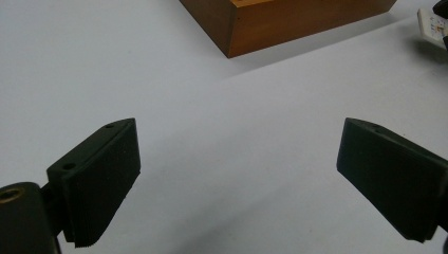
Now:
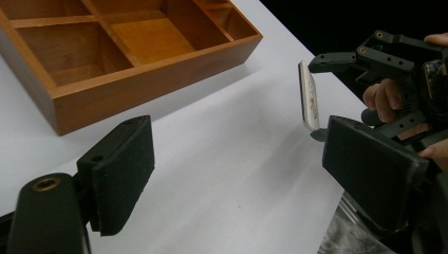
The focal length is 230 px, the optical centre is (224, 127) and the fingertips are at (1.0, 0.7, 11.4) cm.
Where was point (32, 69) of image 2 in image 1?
out of view
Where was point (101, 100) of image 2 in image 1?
[265, 22]
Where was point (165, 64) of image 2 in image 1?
out of view
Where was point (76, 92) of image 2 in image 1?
[252, 5]
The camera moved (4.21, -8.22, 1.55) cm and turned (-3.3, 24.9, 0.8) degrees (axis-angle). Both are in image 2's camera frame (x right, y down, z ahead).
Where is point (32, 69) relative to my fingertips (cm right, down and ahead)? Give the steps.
In image 1: out of view, so can't triangulate
Depth ≈ 14.3 cm
Right of the camera ≈ -12.1 cm
Down from the camera ≈ -3.6 cm
Offset = (right, down, depth) - fingertips = (-12.1, -3.6, 14.3) - (1.0, 0.7, 11.4) = (-13.1, -4.3, 2.9) cm
Would closing now pinch that exact spot? no
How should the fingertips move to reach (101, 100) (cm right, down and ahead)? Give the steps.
In image 1: (265, 22)
Lens distortion: small
Corrected for the turn = (265, 22) rotated by (3.3, -24.9, -0.8) degrees = (161, 3)
Parallax in y = 3 - 100 = -97 px
Pixels from centre = 3 - 127 = -124 px
Depth = (focal length * move down - pixels from centre * move ahead) / parallax = (230 * (-8.22) - (-124) * 1.55) / (-97) = (-1890.6 - (-192.2)) / (-97) = -1698.4 / (-97) = 17.5 cm
Right of the camera = (x - centre x) * depth / focal length = (101 - 224) * 17.5 / 230 = -9.4 cm
Down from the camera = (y - centre y) * depth / focal length = (100 - 127) * 17.5 / 230 = -2.1 cm
Offset = (right, down, depth) - fingertips = (-9.4, -2.1, 17.5) - (1.0, 0.7, 11.4) = (-10.4, -2.8, 6.1) cm
Would closing now pinch that exact spot? no
